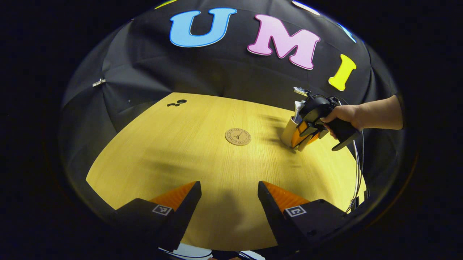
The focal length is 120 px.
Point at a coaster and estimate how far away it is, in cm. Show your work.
Pixel: (237, 135)
Edges: (225, 132), (250, 140)
Apparent size = sqrt((250 - 225)^2 + (140 - 132)^2) = 26 px
Real size ≈ 8.9 cm
Depth = focal length * real size / apparent size = 120 * 8.9 / 26 = 41.1 cm
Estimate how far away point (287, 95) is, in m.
0.568
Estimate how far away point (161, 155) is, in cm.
27.8
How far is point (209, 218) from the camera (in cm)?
16.9
